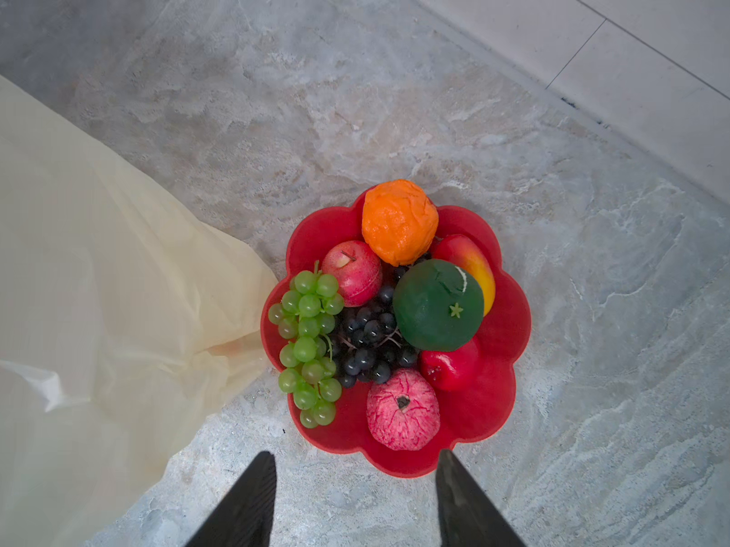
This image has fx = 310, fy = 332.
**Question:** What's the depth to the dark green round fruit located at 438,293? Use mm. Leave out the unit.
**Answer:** 241

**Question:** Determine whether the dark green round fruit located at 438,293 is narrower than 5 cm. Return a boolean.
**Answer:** false

